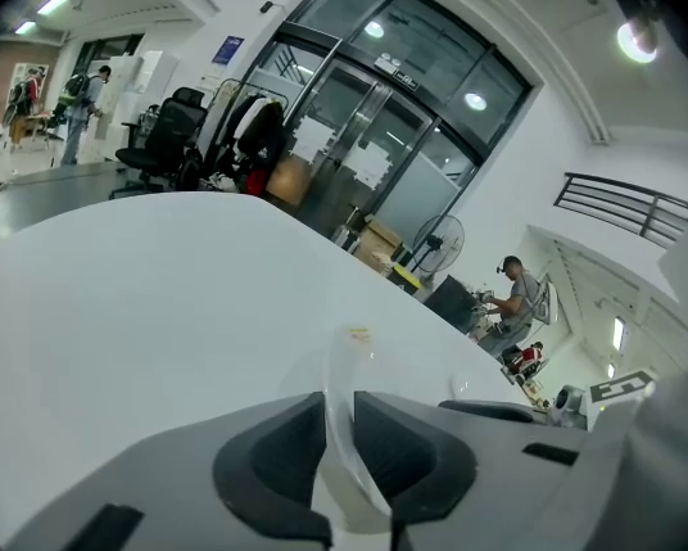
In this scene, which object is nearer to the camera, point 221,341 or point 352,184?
point 221,341

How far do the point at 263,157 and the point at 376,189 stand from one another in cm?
153.1

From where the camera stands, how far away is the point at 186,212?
22.5cm

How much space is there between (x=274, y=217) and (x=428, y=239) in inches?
97.07

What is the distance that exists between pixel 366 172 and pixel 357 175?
0.423 ft

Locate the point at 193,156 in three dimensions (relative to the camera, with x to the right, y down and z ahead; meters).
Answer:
(-1.887, -1.589, 1.921)

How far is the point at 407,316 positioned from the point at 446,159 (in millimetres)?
3089

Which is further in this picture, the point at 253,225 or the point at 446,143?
the point at 446,143

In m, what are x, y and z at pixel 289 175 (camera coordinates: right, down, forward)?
(-0.752, -1.429, 2.566)

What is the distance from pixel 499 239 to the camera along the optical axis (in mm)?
2577

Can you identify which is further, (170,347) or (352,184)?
(352,184)

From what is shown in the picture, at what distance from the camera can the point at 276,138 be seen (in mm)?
2034

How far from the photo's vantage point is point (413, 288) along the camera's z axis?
87.17 inches

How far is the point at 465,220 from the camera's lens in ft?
8.226

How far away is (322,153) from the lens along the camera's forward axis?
2459 millimetres

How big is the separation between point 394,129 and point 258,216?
2861mm

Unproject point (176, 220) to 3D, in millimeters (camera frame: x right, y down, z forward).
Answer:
(-211, -76, 198)

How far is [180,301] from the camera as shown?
12.1 centimetres

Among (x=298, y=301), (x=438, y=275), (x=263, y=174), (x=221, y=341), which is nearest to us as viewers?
(x=221, y=341)

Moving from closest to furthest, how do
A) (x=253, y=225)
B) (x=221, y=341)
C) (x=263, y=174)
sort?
(x=221, y=341) < (x=253, y=225) < (x=263, y=174)

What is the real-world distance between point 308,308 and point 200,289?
0.377 feet

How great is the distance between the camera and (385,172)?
257.4cm

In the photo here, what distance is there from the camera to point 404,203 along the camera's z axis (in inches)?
109.03
